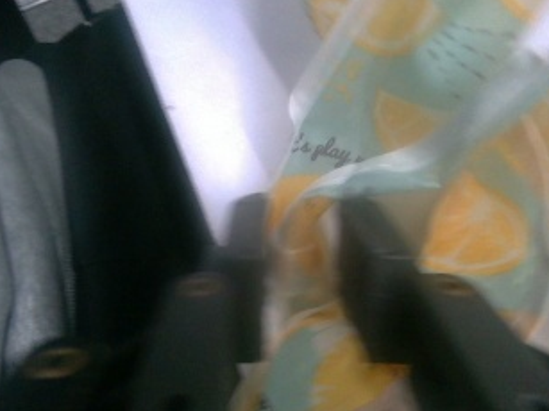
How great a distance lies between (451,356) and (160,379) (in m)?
0.042

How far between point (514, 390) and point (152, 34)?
0.164 metres

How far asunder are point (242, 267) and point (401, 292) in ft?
0.101

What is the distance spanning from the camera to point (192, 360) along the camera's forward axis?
0.184 ft

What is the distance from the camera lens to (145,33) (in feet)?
0.518

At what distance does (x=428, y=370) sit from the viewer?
6.5cm

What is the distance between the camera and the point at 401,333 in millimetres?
76

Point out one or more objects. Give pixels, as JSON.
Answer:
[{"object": "bag", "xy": [471, 211]}]

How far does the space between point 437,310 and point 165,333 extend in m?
0.044

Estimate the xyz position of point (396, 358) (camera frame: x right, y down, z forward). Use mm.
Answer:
(24, 30, 77)

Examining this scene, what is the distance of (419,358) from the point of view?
0.068 metres

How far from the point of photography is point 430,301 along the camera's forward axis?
66mm

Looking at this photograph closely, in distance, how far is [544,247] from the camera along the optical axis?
151mm

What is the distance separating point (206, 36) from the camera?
0.157 m

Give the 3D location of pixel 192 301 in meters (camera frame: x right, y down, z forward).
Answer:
(-0.014, 0.016, 0.067)
